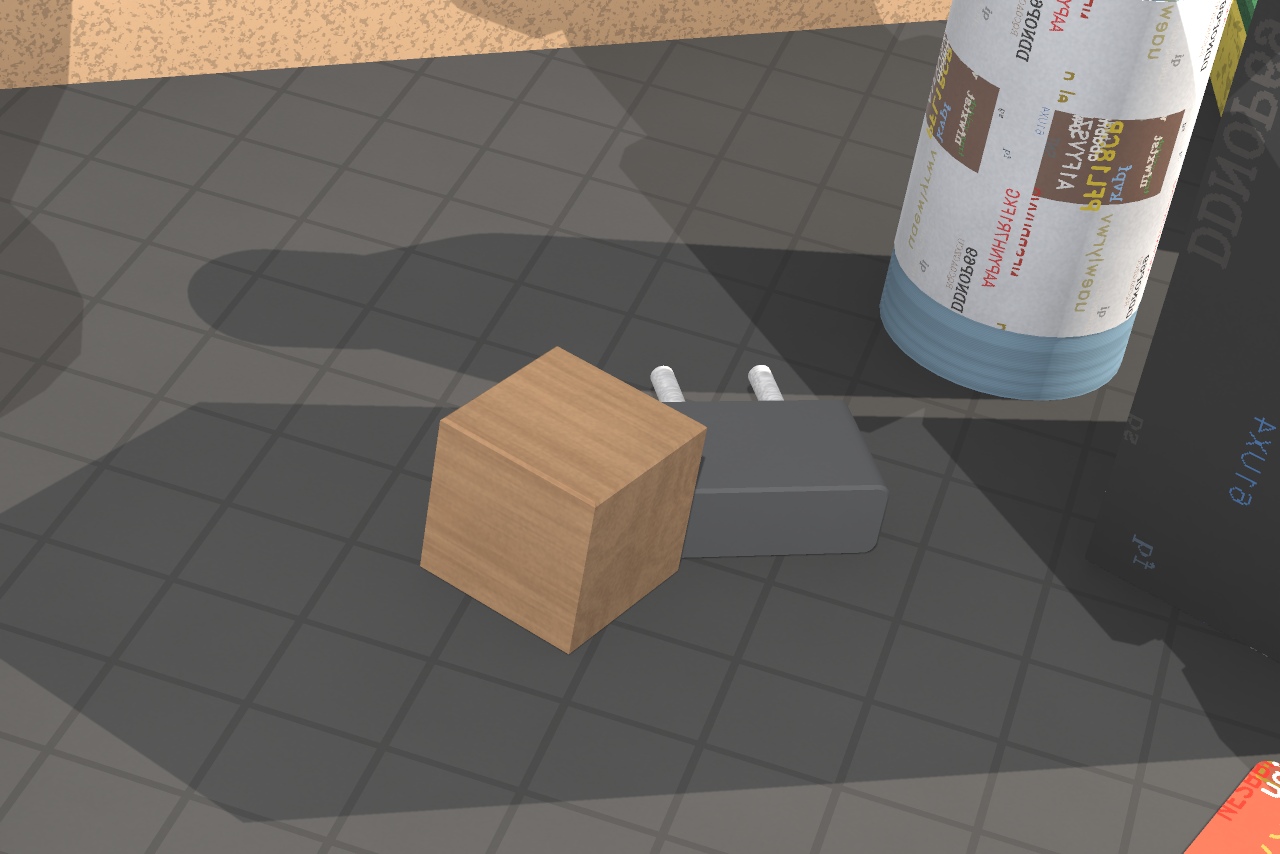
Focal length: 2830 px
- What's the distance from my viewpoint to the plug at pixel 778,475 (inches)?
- Roughly 19.3 inches
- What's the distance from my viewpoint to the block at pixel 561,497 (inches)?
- Roughly 17.8 inches
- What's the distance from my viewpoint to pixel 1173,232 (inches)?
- Roughly 24.1 inches
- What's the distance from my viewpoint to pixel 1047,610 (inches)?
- Roughly 19.5 inches
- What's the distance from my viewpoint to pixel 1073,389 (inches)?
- Roughly 21.7 inches
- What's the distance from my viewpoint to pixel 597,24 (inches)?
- Roughly 25.1 inches
